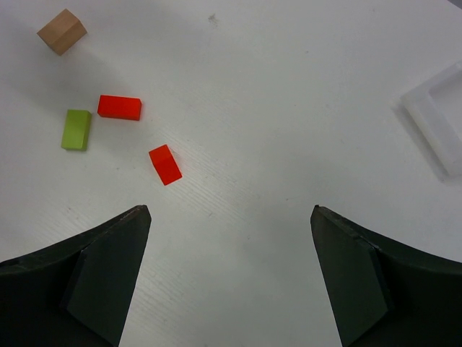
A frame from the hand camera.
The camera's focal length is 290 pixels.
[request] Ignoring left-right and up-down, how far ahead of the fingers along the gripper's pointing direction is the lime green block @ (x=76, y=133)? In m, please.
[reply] Roughly 0.178 meters.
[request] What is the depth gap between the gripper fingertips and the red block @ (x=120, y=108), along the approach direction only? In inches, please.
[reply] Roughly 8.2 inches.
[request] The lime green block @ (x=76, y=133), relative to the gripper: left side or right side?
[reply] Left.
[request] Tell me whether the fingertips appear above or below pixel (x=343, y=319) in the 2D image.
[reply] Above.
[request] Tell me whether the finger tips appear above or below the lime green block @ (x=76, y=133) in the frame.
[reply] Below.
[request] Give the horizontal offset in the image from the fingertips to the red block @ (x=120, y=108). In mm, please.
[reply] Left: 136 millimeters.
